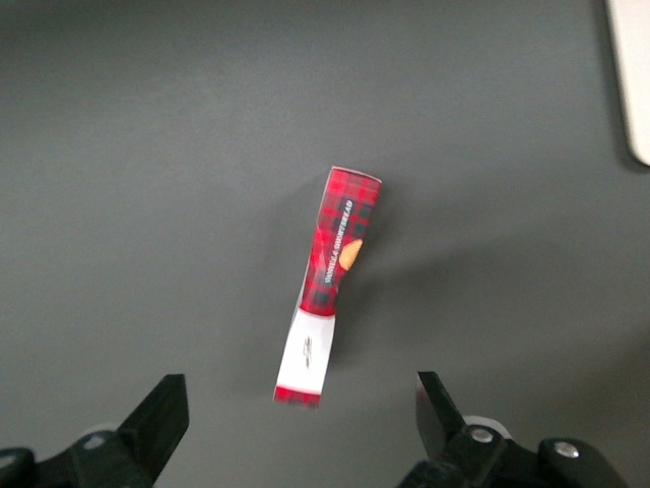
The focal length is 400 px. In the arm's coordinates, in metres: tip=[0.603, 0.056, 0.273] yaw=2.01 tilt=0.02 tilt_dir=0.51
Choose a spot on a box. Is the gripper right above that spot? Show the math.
Box: at (327, 285)
Going straight down, the gripper lands at: (311, 275)
Error right in the picture ≈ 0.013 m
Error up in the picture ≈ -0.008 m
Picture right, in the arm's axes = (cos(yaw), sin(yaw)) = (cos(2.01), sin(2.01)) = (-0.425, 0.905)
Picture up, in the arm's axes = (-sin(yaw), cos(yaw)) = (-0.905, -0.425)
Move = error right × picture right + error up × picture up = 0.013 × (-0.425, 0.905) + (-0.008) × (-0.905, -0.425) = (0.002, 0.015) m
New position = tip + move = (0.603, 0.056) + (0.002, 0.015) = (0.605, 0.071) m
Distance to move = √(0.002² + 0.015²) = 0.015 m
Lined up (within 0.02 m)? 0.015 < 0.02, so yes
